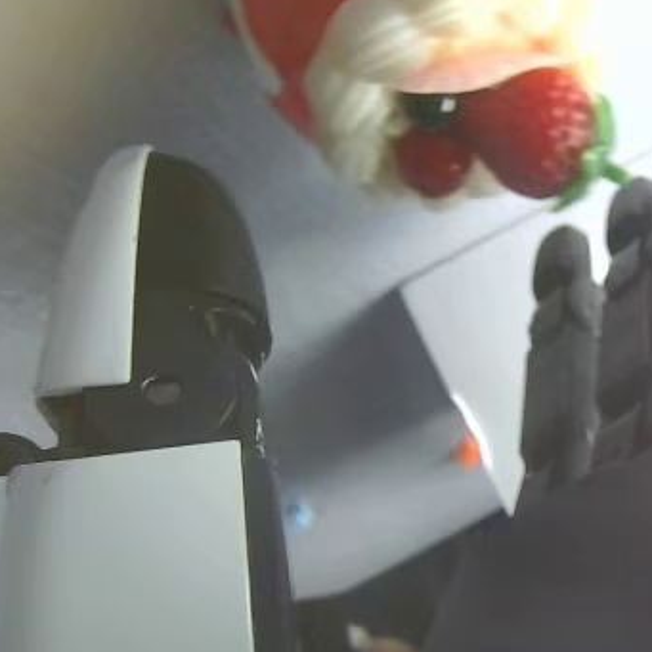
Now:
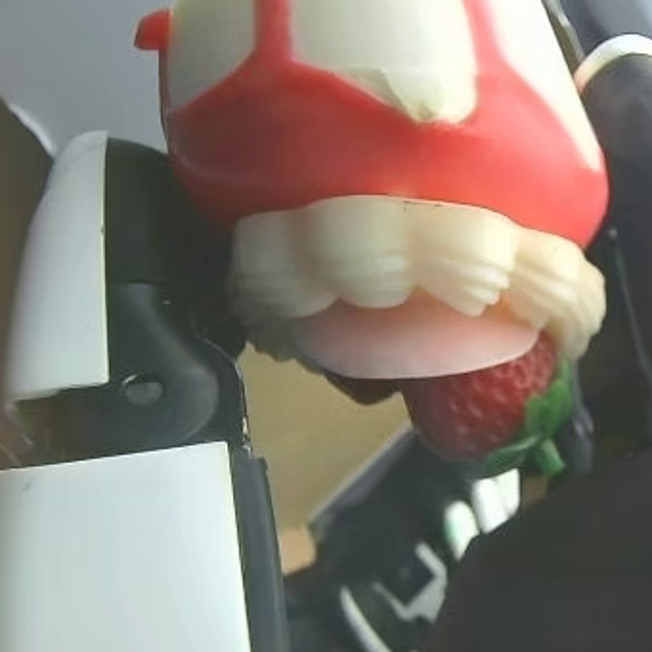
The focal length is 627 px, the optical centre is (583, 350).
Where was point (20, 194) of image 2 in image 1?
[342, 379]
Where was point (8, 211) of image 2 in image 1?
[324, 389]
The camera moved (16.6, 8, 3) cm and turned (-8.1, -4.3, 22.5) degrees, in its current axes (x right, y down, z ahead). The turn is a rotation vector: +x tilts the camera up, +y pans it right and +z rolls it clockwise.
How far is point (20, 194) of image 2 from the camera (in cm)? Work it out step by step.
Match in image 1: (342, 379)
Lens distortion: too large to triangulate
Depth: about 27.7 cm
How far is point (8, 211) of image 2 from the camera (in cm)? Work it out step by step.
Match in image 1: (324, 389)
Lens distortion: too large to triangulate
Depth: about 27.7 cm
